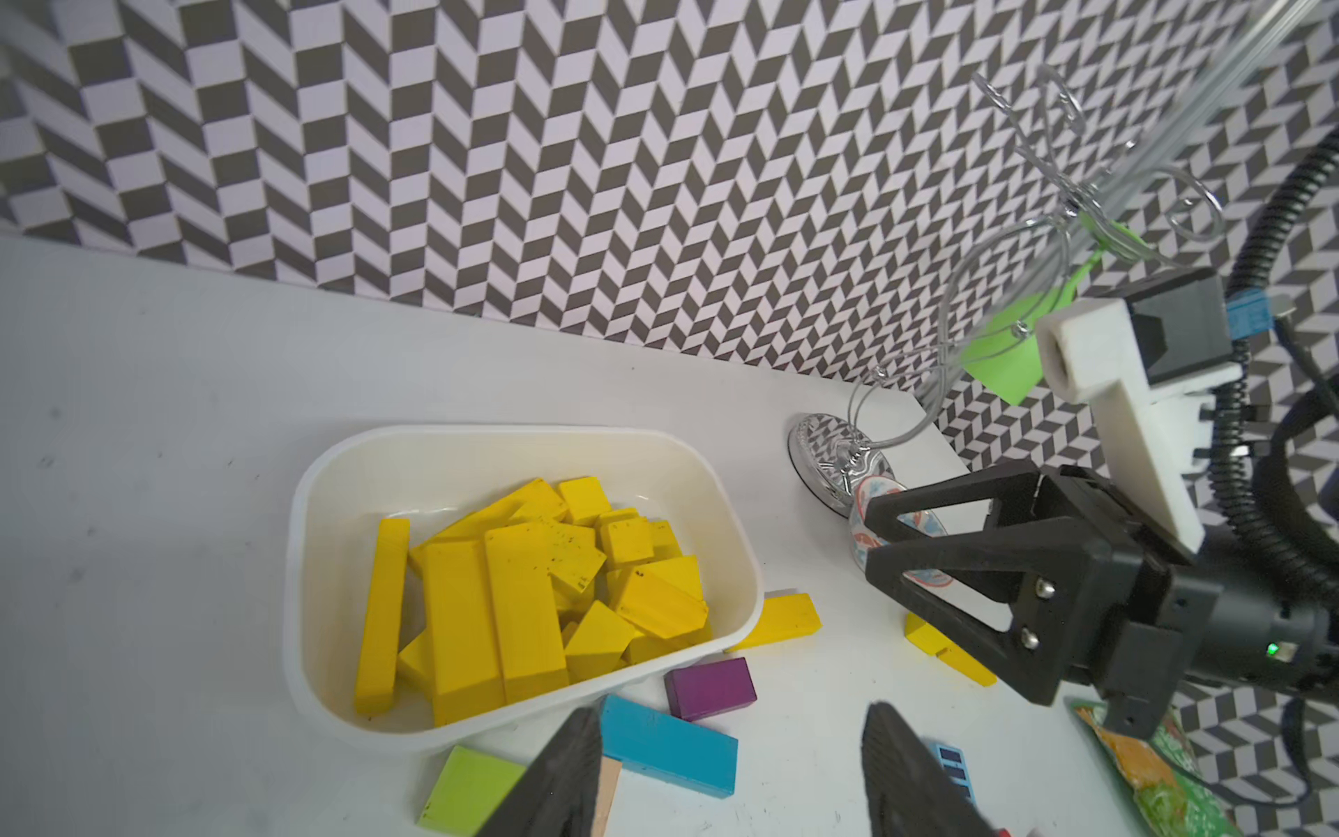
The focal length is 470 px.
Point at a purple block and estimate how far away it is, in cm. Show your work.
Position in the image: (711, 688)
Edges: (668, 700), (751, 678)
Size in pixels = √((751 - 668)² + (700 - 678)²) = 86 px
Real size ≈ 6.2 cm
Distance = focal length · real size / size in pixels = 470 · 6.2 / 86 = 33.9 cm
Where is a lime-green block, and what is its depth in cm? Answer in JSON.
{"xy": [472, 787], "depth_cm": 22.9}
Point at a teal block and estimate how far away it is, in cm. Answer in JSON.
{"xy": [668, 743], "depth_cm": 28.3}
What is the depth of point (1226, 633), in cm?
16.1
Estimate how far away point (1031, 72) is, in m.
0.508
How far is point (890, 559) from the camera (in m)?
0.201
